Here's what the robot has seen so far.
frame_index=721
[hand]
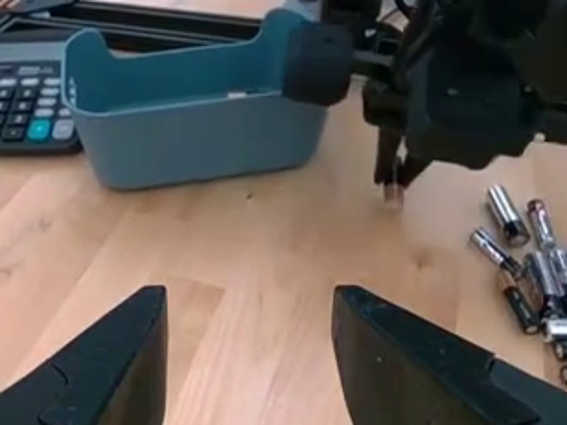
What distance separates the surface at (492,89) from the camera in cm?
32.1 cm

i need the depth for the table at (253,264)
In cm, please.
40.3 cm

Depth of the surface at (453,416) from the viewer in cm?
7.0 cm

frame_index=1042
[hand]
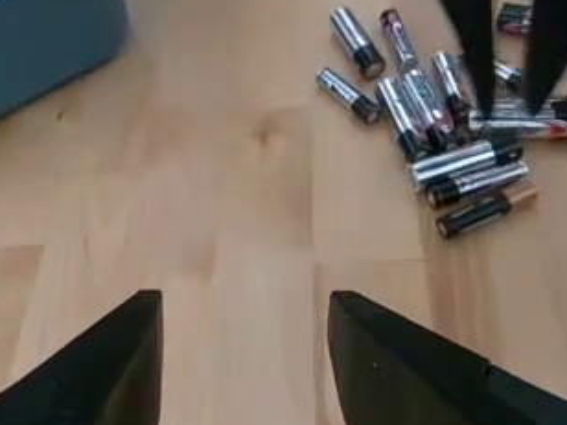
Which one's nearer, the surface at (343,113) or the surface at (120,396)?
The surface at (120,396)

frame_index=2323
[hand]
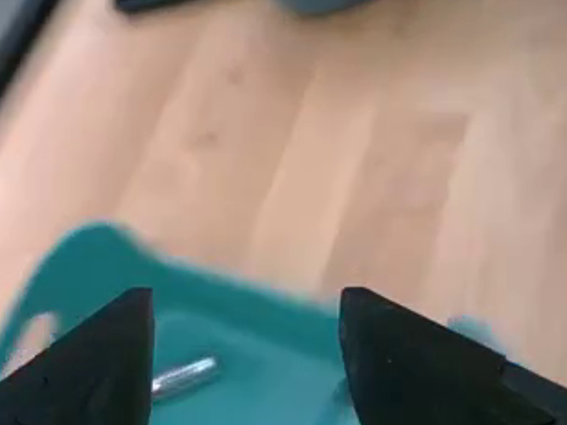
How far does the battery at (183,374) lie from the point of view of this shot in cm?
29.2 cm

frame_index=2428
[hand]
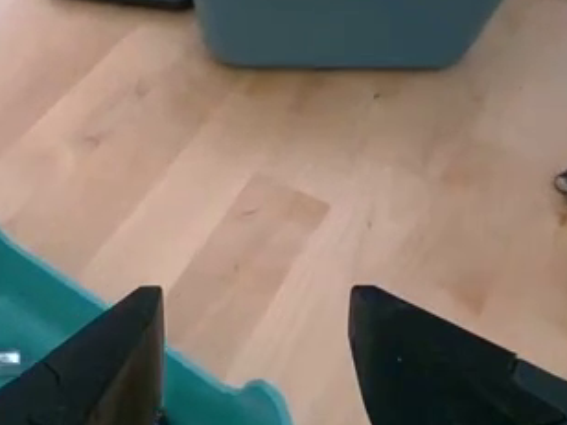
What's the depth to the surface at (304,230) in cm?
33.6 cm

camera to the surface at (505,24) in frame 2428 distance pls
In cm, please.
44.8 cm

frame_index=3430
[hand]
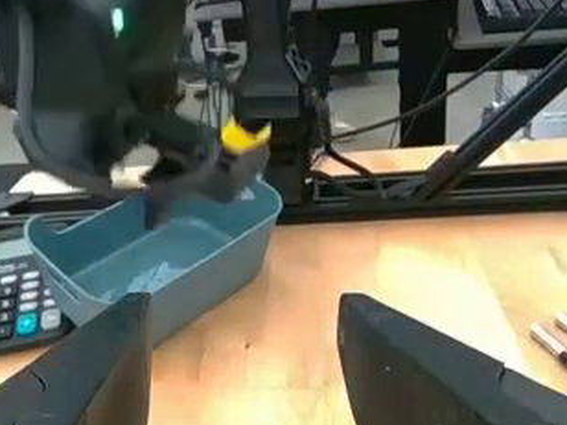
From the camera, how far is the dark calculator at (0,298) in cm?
51.6 cm

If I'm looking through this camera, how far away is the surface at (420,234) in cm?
60.8 cm

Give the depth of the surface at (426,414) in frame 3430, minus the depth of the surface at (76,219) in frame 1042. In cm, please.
-23.0 cm

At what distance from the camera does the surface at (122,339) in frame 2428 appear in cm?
8.1 cm

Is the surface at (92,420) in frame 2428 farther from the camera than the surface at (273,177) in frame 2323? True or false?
False

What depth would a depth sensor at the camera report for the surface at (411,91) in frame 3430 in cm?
103.2 cm

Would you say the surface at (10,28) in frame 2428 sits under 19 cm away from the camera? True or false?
False

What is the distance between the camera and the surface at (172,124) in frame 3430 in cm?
35.3 cm

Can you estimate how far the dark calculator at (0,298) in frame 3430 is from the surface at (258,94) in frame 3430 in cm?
30.4 cm

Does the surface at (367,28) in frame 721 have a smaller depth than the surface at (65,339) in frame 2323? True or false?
False

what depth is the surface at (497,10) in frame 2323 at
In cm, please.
35.5 cm

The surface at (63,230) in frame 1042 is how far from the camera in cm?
30.6 cm

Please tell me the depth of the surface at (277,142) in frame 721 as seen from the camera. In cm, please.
45.2 cm

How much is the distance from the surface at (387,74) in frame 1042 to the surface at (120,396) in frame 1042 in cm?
29.2 cm

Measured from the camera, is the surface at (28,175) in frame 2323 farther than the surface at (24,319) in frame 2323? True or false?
True

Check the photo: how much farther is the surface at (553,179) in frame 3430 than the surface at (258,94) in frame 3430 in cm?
9.4 cm

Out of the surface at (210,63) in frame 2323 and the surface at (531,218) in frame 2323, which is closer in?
The surface at (531,218) in frame 2323

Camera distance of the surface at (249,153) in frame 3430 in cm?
35.9 cm

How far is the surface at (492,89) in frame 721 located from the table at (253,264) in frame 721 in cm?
18.0 cm

